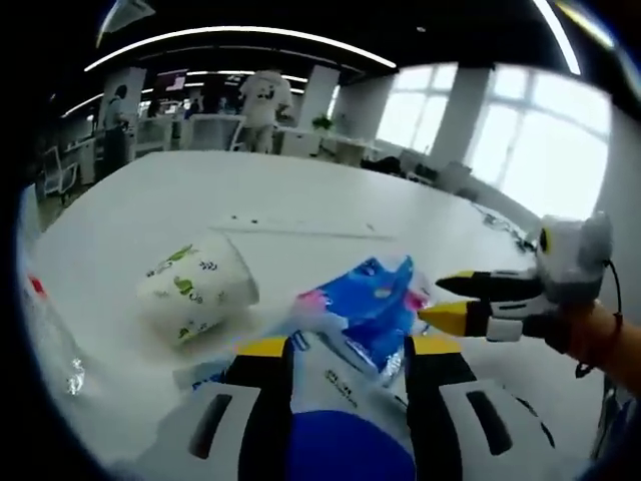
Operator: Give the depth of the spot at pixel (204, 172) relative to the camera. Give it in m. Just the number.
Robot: 0.431
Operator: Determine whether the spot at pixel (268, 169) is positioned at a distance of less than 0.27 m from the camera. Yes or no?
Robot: No
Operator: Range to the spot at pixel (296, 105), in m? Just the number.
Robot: 4.745
